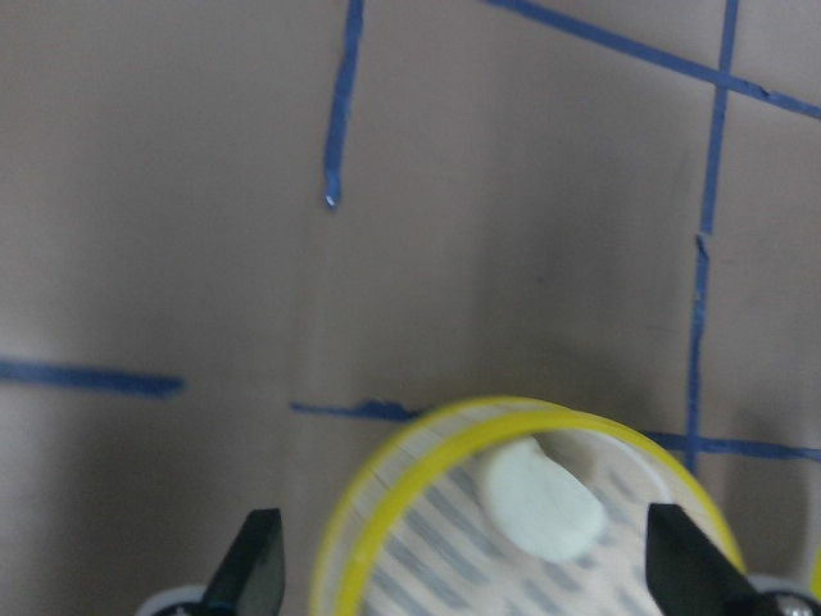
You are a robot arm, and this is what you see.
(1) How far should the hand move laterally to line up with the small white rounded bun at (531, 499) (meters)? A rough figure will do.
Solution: right: 0.04 meters
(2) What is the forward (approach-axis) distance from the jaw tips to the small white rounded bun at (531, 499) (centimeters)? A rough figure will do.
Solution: ~9 centimeters
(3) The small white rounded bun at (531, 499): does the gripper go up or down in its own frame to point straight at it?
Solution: down
